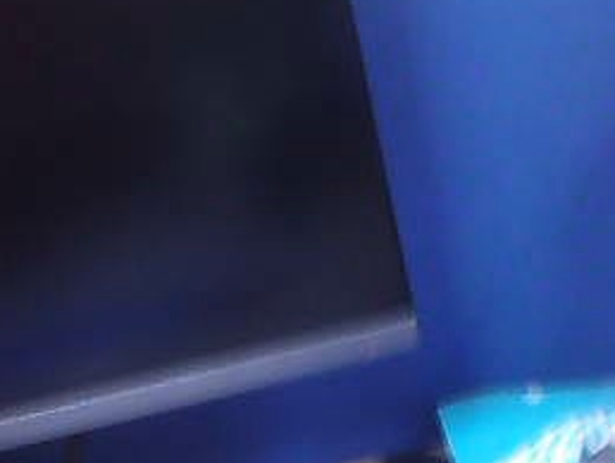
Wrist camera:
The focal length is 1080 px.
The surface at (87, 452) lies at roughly 0.700 m from the camera.
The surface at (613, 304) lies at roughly 0.683 m from the camera.
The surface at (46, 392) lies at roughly 0.548 m from the camera.
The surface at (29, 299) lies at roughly 0.531 m from the camera.
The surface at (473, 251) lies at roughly 0.667 m from the camera.
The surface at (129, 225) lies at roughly 0.523 m from the camera.
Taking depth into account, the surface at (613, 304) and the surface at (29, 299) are 0.357 m apart.
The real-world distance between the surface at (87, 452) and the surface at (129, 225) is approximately 0.231 m.
